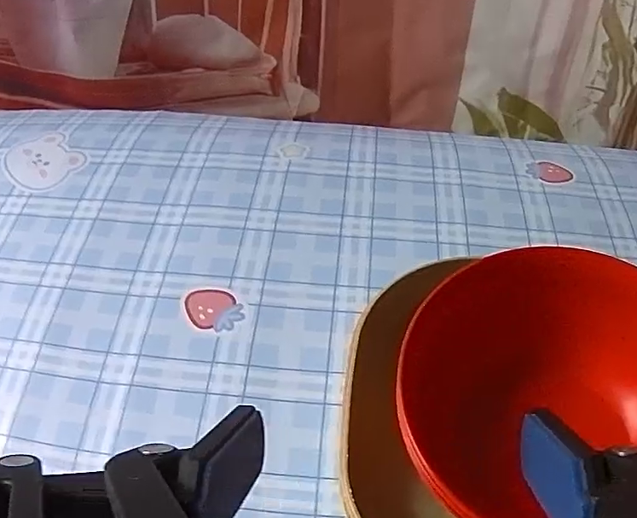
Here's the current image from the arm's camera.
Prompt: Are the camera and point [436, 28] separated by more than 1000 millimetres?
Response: no

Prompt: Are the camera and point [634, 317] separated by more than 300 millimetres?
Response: no

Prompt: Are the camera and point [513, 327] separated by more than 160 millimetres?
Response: yes

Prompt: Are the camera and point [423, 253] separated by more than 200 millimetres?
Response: yes

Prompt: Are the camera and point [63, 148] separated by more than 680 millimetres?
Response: no

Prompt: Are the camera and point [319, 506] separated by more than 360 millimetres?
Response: no

